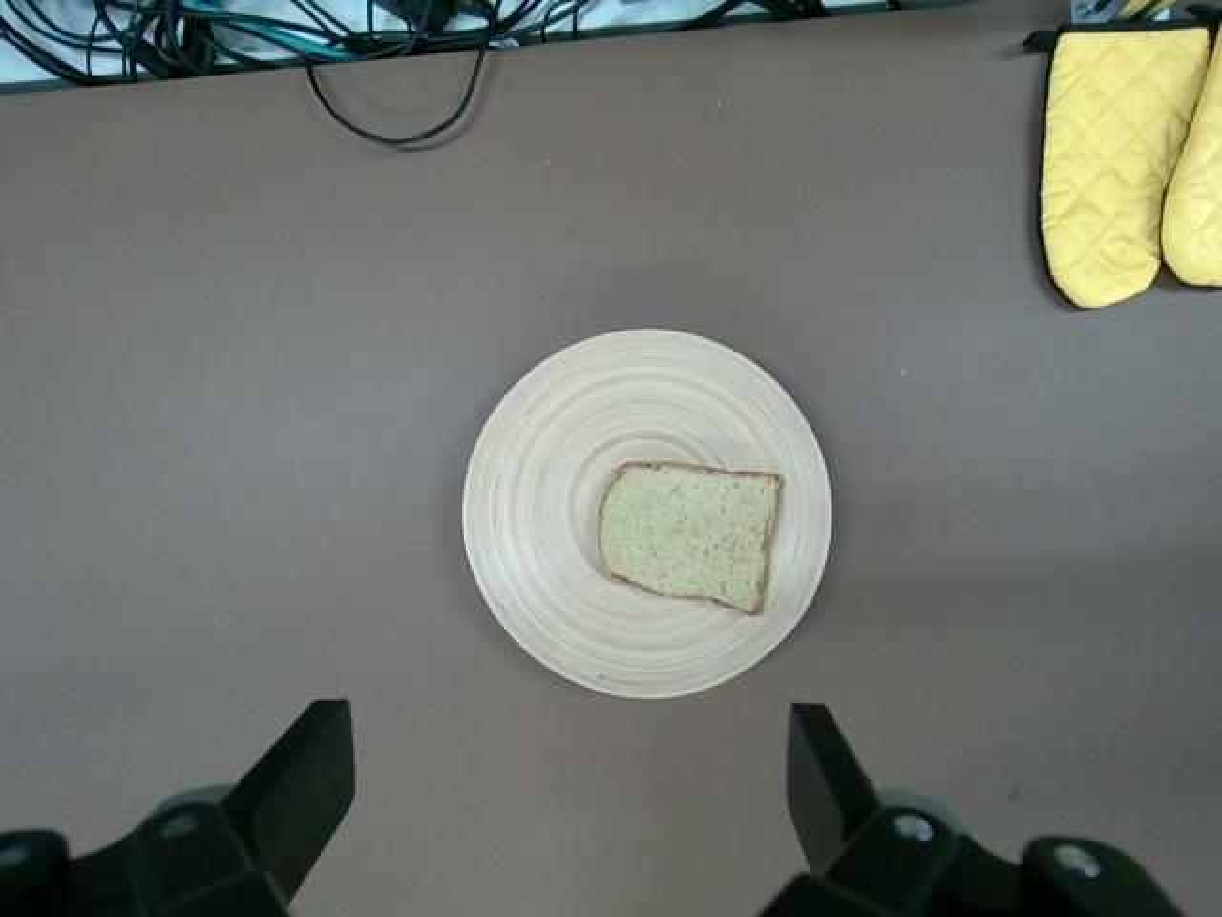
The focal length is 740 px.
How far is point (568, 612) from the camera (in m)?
0.624
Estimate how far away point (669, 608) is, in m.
0.619
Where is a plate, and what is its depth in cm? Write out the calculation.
Pixel: (617, 400)
Endpoints: (517, 383), (777, 642)
Apparent size = √((777 − 517)² + (642 − 383)²) = 367 px
Actual size ≈ 29.9 cm
Distance = focal length × actual size ÷ apparent size = 740 × 29.9 ÷ 367 = 60.3 cm
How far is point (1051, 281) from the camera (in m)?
0.630
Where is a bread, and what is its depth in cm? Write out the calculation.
Pixel: (684, 530)
Endpoints: (600, 516), (768, 545)
Apparent size = √((768 − 600)² + (545 − 516)²) = 170 px
Actual size ≈ 13.9 cm
Distance = focal length × actual size ÷ apparent size = 740 × 13.9 ÷ 170 = 60.5 cm
